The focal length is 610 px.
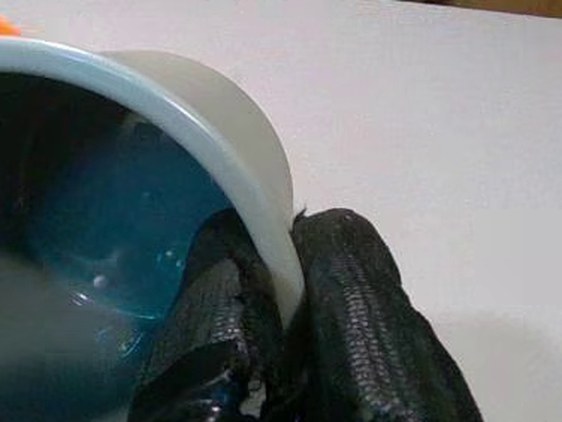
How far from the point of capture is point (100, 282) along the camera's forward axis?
0.150 metres

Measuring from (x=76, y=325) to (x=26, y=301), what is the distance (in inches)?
0.52

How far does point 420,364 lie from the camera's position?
0.064 meters

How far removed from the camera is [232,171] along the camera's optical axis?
0.073 m

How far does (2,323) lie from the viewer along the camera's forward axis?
13.0cm

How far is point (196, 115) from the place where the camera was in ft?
0.232

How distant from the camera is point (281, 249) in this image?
0.076 m

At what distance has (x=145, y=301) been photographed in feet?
0.497

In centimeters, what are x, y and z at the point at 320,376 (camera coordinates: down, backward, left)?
(1.8, -6.7, -0.4)

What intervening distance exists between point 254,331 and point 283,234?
1.5 cm

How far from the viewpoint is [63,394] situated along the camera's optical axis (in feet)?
0.418

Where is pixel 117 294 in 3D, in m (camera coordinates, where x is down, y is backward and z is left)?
(0.021, -0.151, 0.041)

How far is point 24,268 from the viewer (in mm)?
142

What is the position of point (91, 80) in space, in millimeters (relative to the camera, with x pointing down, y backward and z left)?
(-15, -69, 22)
